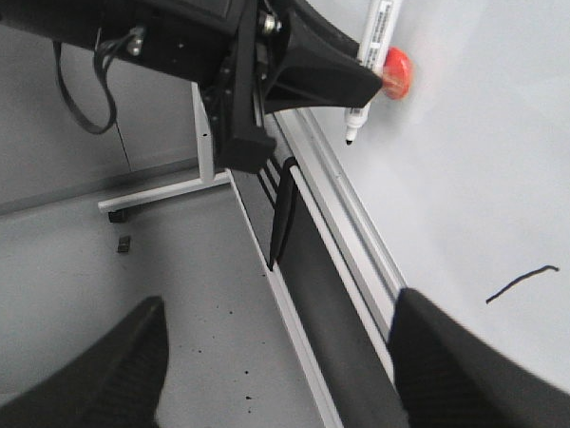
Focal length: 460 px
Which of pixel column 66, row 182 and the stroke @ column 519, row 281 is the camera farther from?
Pixel column 66, row 182

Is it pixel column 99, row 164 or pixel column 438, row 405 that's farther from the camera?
Pixel column 99, row 164

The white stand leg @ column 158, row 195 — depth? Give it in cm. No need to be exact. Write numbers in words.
One hundred twenty-one centimetres

